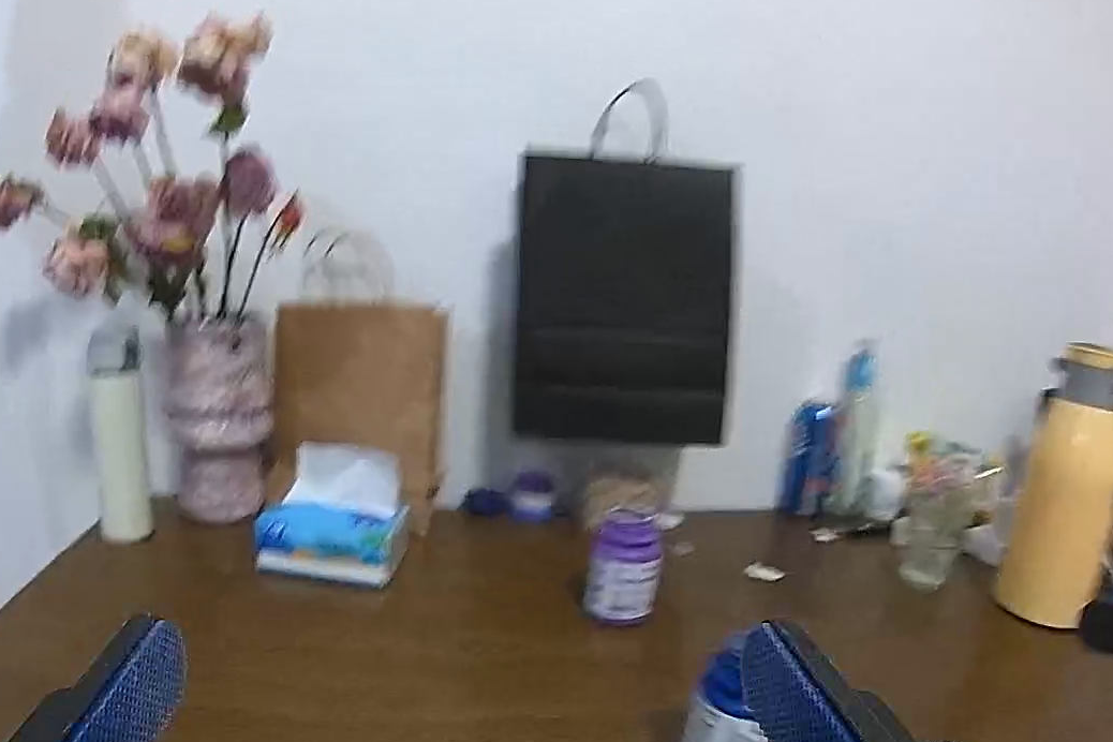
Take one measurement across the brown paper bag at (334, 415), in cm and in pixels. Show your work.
Real size ≈ 20.2 cm
Endpoints: (275, 413), (441, 419)
Size in the image = √((441 - 275)² + (419 - 413)²) = 166 px
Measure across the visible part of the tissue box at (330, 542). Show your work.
Real size ≈ 7.1 cm
Endpoints: (329, 579), (332, 506)
Size in the image = √((332 - 329)² + (579 - 506)²) = 73 px
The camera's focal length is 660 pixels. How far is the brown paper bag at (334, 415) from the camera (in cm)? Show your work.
Distance from the camera = focal length × real size / size in the image = 660 × 20.2 / 166 = 80.3 cm
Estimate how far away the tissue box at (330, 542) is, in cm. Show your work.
Distance from the camera = focal length × real size / size in the image = 660 × 7.1 / 73 = 64.2 cm
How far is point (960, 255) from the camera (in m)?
0.834
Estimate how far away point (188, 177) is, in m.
0.746
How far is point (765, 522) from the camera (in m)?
0.838
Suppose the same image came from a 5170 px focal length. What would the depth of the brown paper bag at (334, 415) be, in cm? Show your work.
Distance from the camera = focal length × real size / size in the image = 5170 × 20.2 / 166 = 629.1 cm
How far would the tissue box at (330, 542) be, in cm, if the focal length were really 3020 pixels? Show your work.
Distance from the camera = focal length × real size / size in the image = 3020 × 7.1 / 73 = 293.7 cm
